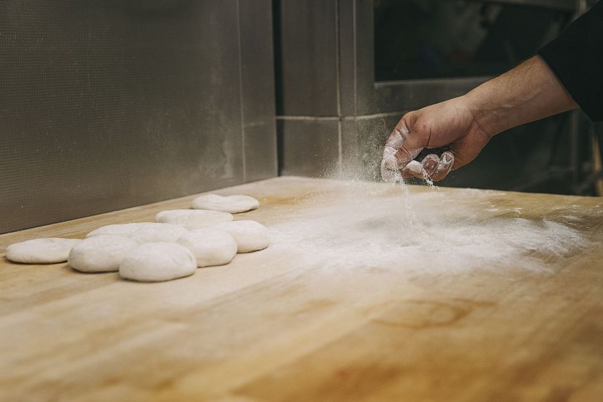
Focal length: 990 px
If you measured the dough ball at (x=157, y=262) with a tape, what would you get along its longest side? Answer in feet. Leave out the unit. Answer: 0.3
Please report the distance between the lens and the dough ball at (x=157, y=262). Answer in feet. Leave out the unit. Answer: 4.1
